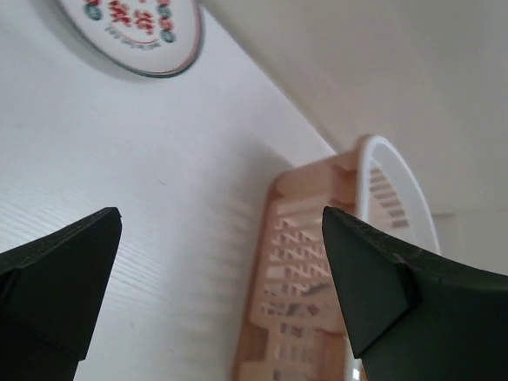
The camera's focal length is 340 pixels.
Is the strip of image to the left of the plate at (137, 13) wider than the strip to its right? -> no
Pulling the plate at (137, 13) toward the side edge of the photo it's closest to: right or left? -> left
